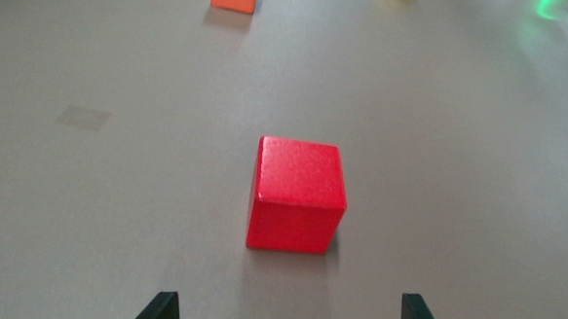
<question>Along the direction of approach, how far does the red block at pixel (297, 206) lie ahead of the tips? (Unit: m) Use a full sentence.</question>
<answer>Measured along the approach axis, the fingertips are short of the red block at pixel (297, 206) by 0.04 metres.</answer>
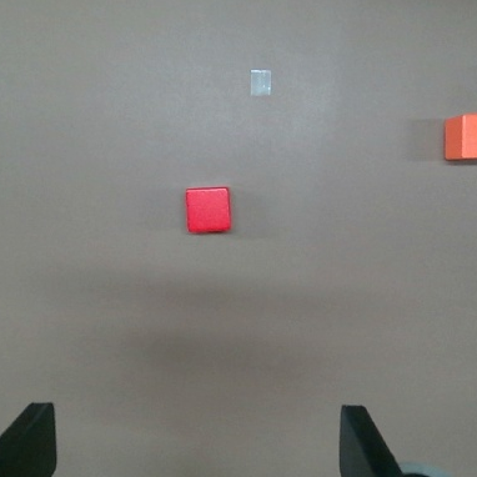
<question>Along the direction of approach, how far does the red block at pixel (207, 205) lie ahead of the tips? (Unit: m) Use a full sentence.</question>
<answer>Measured along the approach axis, the fingertips are short of the red block at pixel (207, 205) by 0.40 metres.</answer>
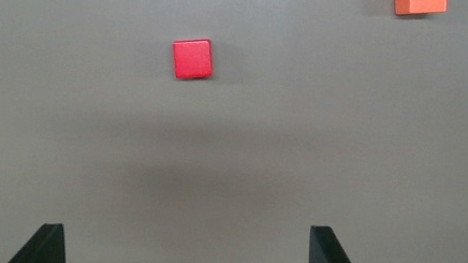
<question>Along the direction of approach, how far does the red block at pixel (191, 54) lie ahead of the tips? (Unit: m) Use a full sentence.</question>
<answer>Measured along the approach axis, the fingertips are short of the red block at pixel (191, 54) by 0.40 metres.</answer>
